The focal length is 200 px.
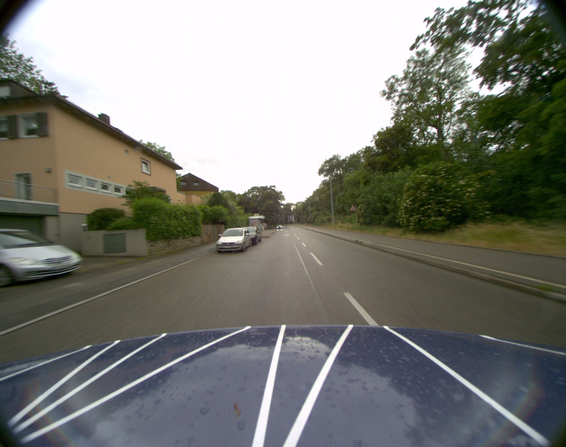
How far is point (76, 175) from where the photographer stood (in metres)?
11.9

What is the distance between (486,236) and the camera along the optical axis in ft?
28.4

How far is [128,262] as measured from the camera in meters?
9.76

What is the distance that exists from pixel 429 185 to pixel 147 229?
17.2 meters

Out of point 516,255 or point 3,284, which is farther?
point 516,255

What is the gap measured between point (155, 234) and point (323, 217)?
127ft

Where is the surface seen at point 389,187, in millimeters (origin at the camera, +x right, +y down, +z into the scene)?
(9472, -3419, 17826)

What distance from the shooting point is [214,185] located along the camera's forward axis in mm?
43338

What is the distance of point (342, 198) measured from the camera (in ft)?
130

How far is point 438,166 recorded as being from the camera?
1426 cm

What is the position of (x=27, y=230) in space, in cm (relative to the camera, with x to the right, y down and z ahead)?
(-1258, 25, 974)

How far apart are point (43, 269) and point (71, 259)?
1.02 m

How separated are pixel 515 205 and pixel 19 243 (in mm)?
26800

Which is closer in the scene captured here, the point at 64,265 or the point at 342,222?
the point at 64,265

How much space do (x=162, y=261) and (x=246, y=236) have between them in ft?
15.2

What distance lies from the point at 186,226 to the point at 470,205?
19310 mm

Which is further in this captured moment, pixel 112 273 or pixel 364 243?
pixel 364 243

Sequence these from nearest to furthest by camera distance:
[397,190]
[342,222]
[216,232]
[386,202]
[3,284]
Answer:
[3,284] → [397,190] → [386,202] → [216,232] → [342,222]

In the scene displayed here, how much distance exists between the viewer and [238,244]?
37.7 feet

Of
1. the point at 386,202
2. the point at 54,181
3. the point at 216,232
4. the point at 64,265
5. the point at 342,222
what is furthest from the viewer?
the point at 342,222

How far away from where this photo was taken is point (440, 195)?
519 inches

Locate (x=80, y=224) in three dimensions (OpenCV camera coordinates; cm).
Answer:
(-1226, -8, 1195)

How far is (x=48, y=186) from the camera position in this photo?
10882 millimetres
